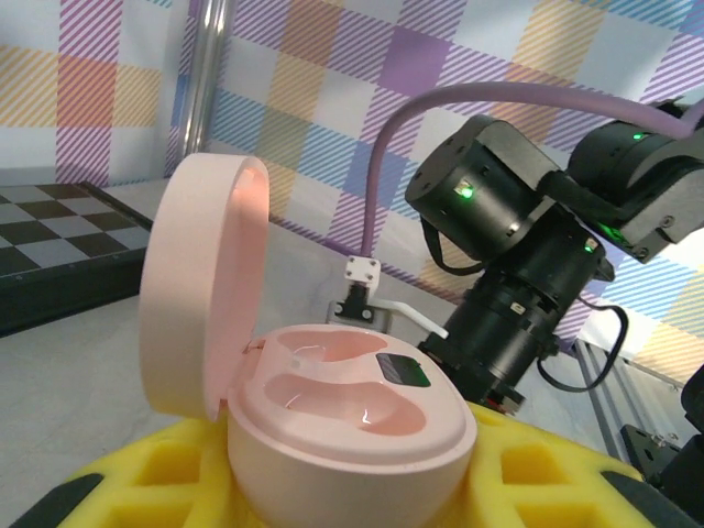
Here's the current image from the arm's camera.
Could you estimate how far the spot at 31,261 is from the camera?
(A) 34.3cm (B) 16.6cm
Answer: A
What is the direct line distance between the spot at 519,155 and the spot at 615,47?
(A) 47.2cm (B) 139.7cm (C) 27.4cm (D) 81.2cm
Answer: A
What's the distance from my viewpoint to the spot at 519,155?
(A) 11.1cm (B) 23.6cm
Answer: B
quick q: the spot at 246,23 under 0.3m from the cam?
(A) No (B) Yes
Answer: A
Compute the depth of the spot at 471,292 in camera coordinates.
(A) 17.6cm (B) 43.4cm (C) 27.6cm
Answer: C
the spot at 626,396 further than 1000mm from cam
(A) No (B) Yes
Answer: A
